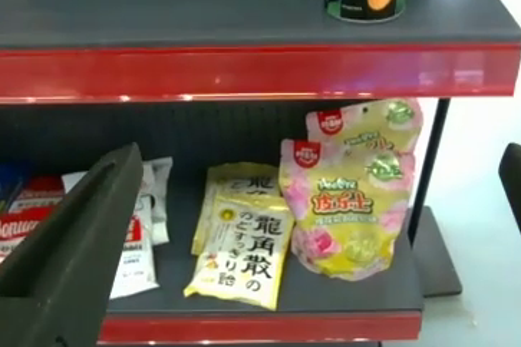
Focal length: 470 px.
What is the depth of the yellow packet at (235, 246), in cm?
69.9
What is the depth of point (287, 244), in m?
0.723
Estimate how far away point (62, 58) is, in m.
0.351
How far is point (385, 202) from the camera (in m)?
0.610
